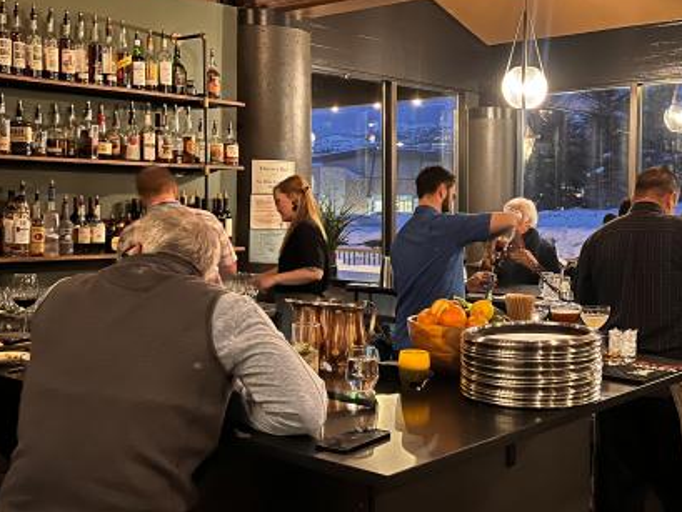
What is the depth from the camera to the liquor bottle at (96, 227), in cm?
489.8
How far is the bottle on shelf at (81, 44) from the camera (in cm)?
472.3
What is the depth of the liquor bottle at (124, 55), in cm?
493.4
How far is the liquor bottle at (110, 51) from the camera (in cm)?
484.0
